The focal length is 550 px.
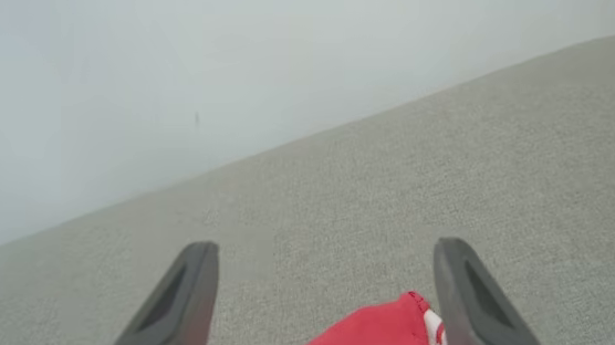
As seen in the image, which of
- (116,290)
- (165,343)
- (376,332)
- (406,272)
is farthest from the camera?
(116,290)

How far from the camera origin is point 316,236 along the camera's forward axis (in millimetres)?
363

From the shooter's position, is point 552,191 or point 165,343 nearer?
point 165,343

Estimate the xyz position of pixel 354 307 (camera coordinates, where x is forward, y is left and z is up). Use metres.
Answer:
(0.296, -0.027, -0.076)

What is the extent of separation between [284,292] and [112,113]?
1.424ft

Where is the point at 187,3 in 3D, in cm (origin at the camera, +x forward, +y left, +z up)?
(61.7, 12.6, 17.9)

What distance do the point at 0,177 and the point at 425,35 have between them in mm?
553

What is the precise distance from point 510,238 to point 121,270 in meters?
0.283

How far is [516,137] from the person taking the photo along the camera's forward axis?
0.385 m

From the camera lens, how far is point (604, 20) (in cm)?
62.6

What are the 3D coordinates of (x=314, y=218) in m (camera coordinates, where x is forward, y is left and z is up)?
(0.382, -0.006, -0.032)

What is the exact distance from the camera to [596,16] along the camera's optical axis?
0.623m

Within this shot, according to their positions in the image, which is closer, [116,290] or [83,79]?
[116,290]

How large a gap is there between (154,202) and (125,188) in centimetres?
24.1

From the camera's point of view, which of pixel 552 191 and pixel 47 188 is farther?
pixel 47 188

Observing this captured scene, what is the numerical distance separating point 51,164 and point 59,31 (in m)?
0.169

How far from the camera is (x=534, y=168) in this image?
1.140 feet

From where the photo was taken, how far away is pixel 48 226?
74.4 centimetres

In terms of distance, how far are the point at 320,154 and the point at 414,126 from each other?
0.083 metres

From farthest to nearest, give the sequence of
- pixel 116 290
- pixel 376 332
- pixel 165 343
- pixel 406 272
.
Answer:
pixel 116 290, pixel 406 272, pixel 376 332, pixel 165 343

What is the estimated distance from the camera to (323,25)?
62.9cm

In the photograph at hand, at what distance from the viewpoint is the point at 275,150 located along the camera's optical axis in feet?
1.687

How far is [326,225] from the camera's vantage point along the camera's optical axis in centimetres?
37.0
